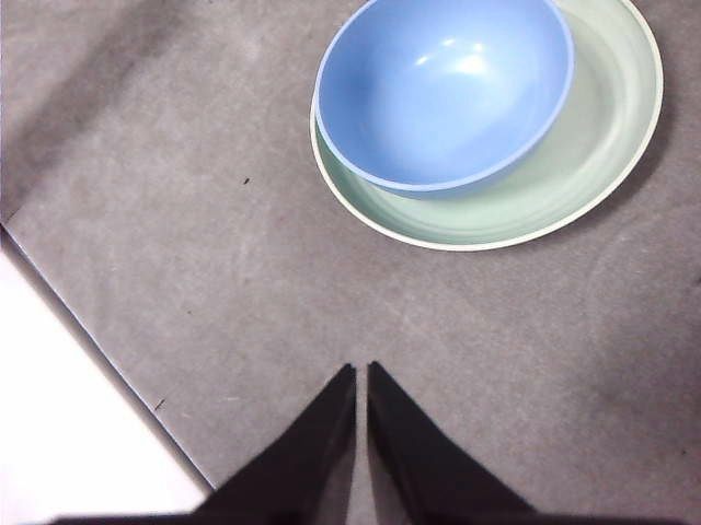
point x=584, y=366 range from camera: 0.249 metres
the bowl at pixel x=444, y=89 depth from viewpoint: 0.315 metres
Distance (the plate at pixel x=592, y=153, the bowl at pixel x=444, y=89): 0.099 metres
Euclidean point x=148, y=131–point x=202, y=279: 0.140 metres
